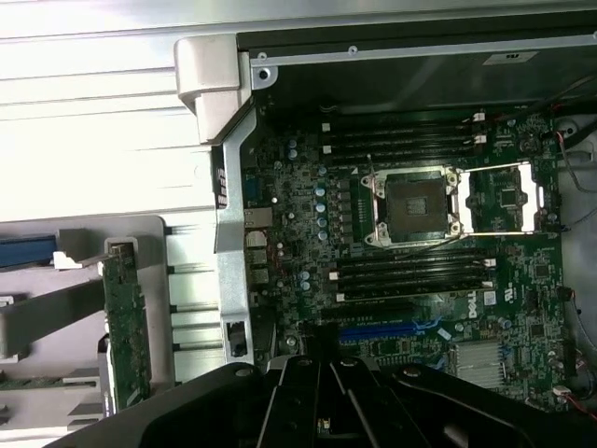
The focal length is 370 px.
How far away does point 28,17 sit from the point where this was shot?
0.359 m.
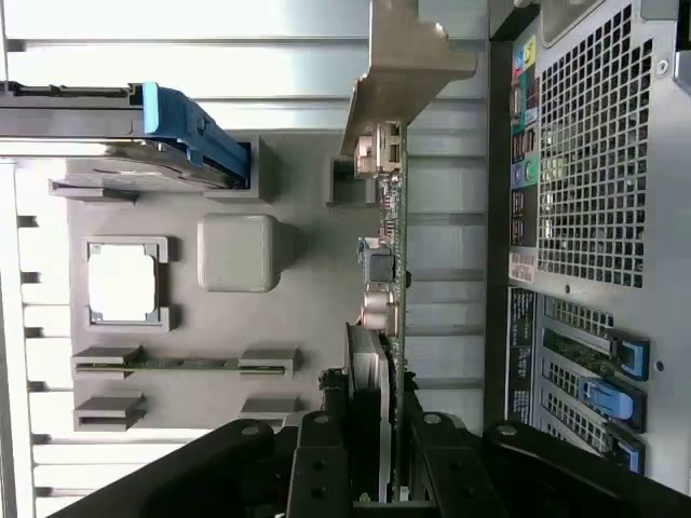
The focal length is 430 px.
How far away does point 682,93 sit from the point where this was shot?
0.140 m.
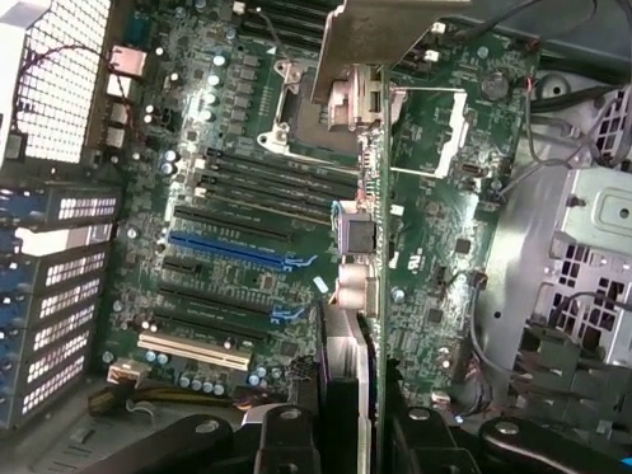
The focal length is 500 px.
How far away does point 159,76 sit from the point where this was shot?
0.375 m.
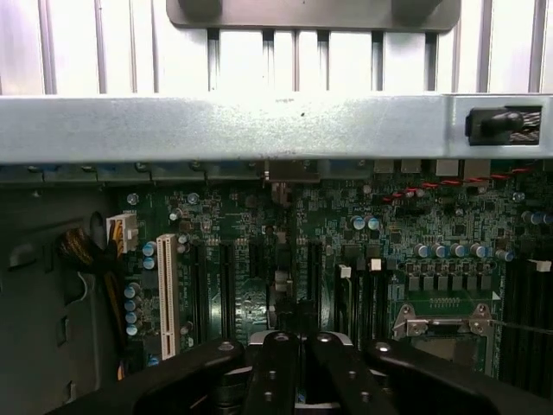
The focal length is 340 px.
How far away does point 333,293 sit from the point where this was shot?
0.243 m.
